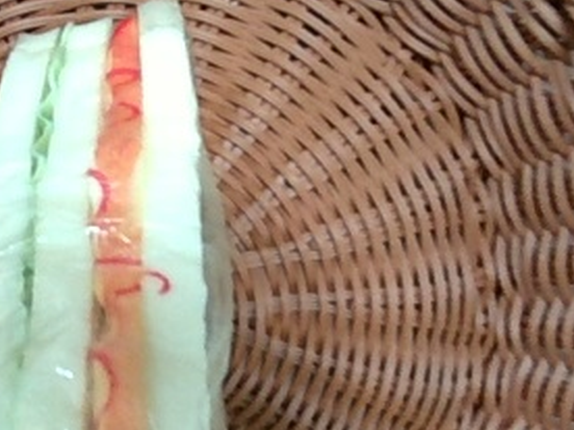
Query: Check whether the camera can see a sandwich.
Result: yes
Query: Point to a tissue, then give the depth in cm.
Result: no tissue visible
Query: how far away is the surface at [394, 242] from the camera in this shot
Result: 24.2 cm
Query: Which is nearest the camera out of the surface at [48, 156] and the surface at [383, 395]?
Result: the surface at [48, 156]
